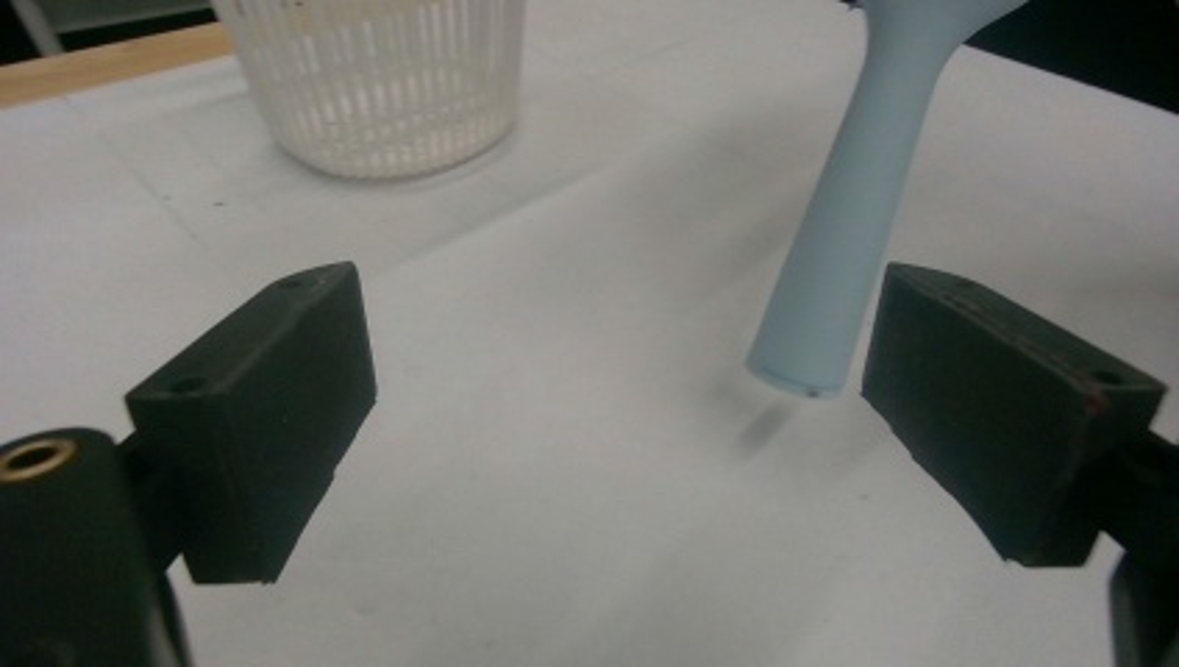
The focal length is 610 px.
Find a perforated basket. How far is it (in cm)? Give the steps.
Pixel: (382, 76)
Endpoints: (251, 88), (515, 88)
Size in pixels = 515 - 251 = 264 px
Physical size ~ 11.7 cm
Distance from the camera = focal length * physical size / size in pixels = 610 * 11.7 / 264 = 27.0 cm
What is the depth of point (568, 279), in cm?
25.3
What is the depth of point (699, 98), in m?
0.37
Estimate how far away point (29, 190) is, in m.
0.26
